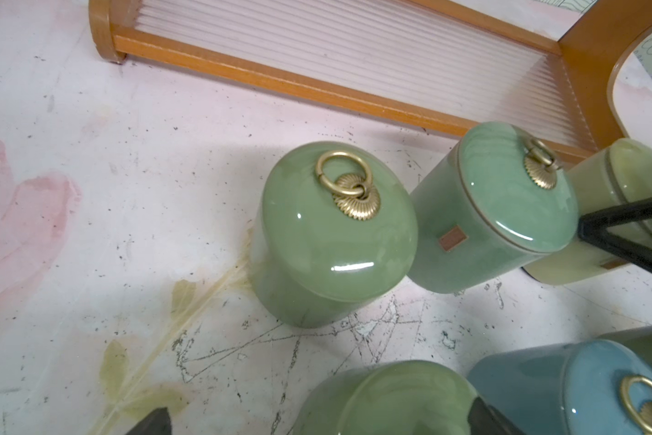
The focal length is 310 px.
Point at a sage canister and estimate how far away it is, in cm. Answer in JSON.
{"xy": [336, 226], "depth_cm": 12.5}
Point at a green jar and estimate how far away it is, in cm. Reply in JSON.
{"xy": [379, 421], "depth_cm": 10.6}
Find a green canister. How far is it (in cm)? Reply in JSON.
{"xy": [627, 172], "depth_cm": 19.9}
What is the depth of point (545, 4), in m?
0.506
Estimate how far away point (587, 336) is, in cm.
26.2
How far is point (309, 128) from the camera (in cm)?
25.2
